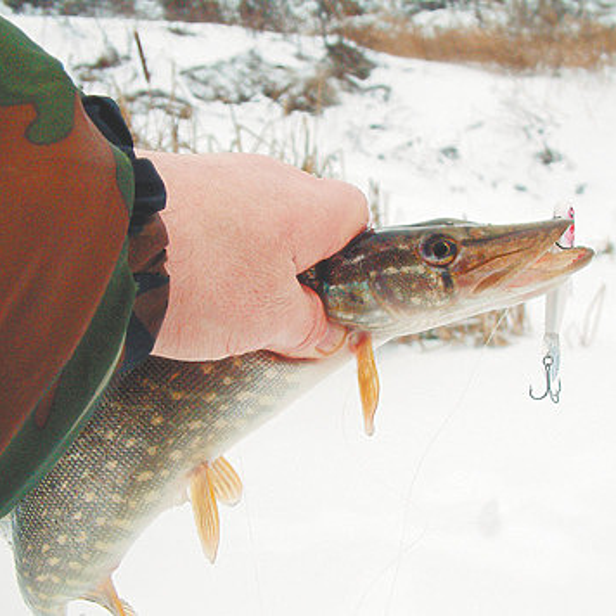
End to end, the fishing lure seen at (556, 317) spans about 9 centimeters.
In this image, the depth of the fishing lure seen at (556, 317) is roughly 35 centimeters.
